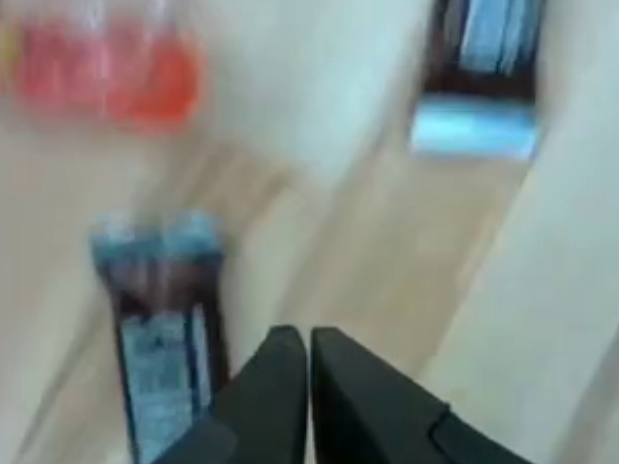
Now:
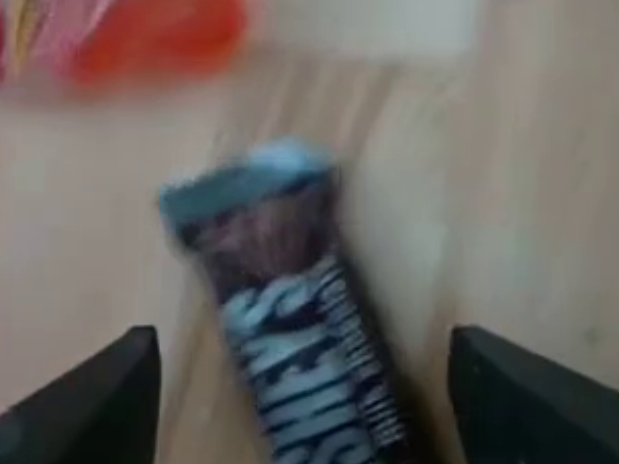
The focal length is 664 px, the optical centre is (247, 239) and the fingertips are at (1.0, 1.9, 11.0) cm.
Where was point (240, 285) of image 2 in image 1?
[133, 308]
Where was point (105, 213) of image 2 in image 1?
[36, 225]
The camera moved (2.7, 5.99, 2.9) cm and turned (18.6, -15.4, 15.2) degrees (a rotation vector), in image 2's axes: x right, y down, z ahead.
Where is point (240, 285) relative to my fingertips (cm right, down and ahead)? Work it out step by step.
Match in image 1: (133, 308)
Lens distortion: small
Corrected for the turn = (133, 308) rotated by (-18.6, 15.4, -15.2) degrees = (365, 546)
Disparity in y = 546 - 285 = 261 px
Pixels from centre = 546 - 239 = 307 px
Depth = (focal length × move down - pixels from centre × move ahead) / disparity = (664 × 5.99 - 307 × 2.9) / 261 = (3977.36 - 890.3) / 261 = 3087.06 / 261 = 11.8 cm
Right of the camera = (x - centre x) × depth / focal length = (240 - 247) × 11.8 / 664 = -0.1 cm
Down from the camera = (y - centre y) × depth / focal length = (285 - 239) × 11.8 / 664 = 0.8 cm
From the fingertips = (right, down, depth) - fingertips = (-0.1, 0.8, 11.8) - (1.0, 1.9, 11.0) = (-1.1, -1.1, 0.8) cm
Would the fingertips close on that exact spot? maybe
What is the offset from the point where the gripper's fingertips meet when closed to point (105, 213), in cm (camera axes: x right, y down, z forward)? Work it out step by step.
Match in image 1: (36, 225)
Lens distortion: small
Corrected for the turn = (36, 225) rotated by (-18.6, 15.4, -15.2) degrees = (247, 475)
Disparity in y = 475 - 213 = 262 px
Pixels from centre = 475 - 239 = 236 px
Depth = (focal length × move down - pixels from centre × move ahead) / disparity = (664 × 5.99 - 236 × 2.9) / 262 = (3977.36 - 684.4) / 262 = 3292.96 / 262 = 12.6 cm
Right of the camera = (x - centre x) × depth / focal length = (105 - 247) × 12.6 / 664 = -2.7 cm
Down from the camera = (y - centre y) × depth / focal length = (213 - 239) × 12.6 / 664 = -0.5 cm
From the fingertips = (right, down, depth) - fingertips = (-2.7, -0.5, 12.6) - (1.0, 1.9, 11.0) = (-3.7, -2.4, 1.6) cm
Would the fingertips close on that exact spot? no
